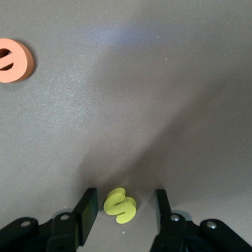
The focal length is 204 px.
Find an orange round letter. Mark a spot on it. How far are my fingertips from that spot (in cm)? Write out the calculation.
Where the fingertips would meet: pixel (127, 200), depth ≈ 16.4 cm
Orange round letter: pixel (8, 60), depth ≈ 12.7 cm
Ahead = object depth - fingertip depth = 12.7 - 16.4 = -3.7 cm
Right of the fingertips ≈ -7.2 cm
Down from the fingertips ≈ -10.1 cm
Distance = √(ahead² + right² + down²) = √((-3.7)² + (-7.2)² + (-10.1)²) = 12.9 cm
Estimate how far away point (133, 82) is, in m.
0.138
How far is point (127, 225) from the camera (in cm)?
16.0
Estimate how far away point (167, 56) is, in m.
0.135
